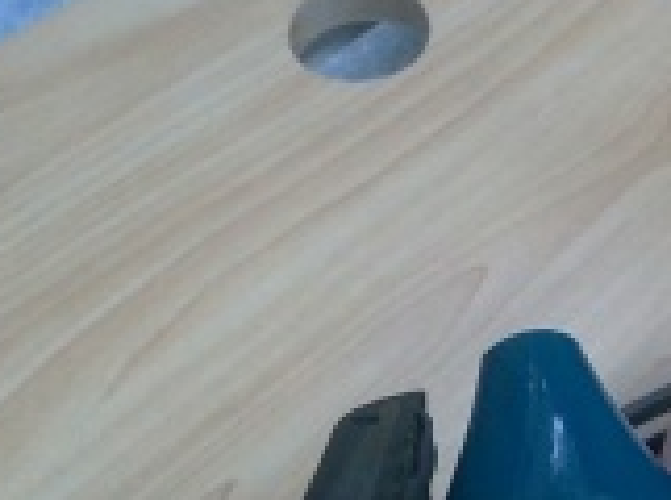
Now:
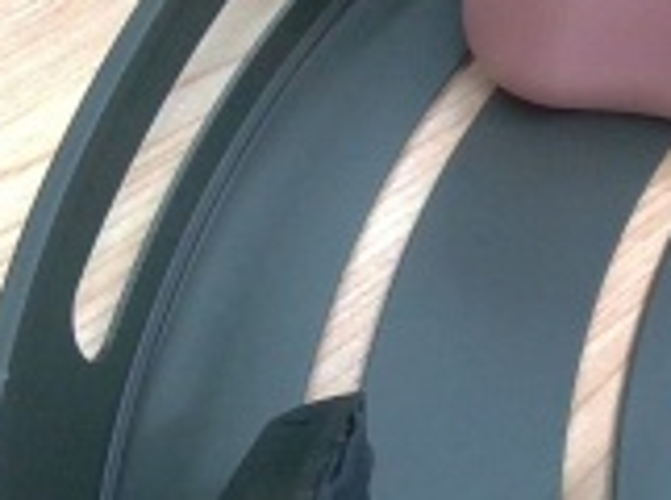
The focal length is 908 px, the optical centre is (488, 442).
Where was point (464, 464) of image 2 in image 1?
out of view
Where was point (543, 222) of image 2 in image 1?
out of view
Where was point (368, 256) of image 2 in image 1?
out of view
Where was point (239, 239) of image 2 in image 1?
out of view
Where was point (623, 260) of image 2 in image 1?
out of view
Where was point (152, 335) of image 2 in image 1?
out of view
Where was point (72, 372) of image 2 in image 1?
out of view
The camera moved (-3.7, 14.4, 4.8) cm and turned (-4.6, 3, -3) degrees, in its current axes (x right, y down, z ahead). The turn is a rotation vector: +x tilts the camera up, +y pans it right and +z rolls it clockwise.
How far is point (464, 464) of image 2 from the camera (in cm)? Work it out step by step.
Match in image 1: out of view, so can't triangulate
Depth by eye ≈ 13.6 cm
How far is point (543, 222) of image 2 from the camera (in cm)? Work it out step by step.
Match in image 1: out of view, so can't triangulate
Depth by eye ≈ 15.2 cm
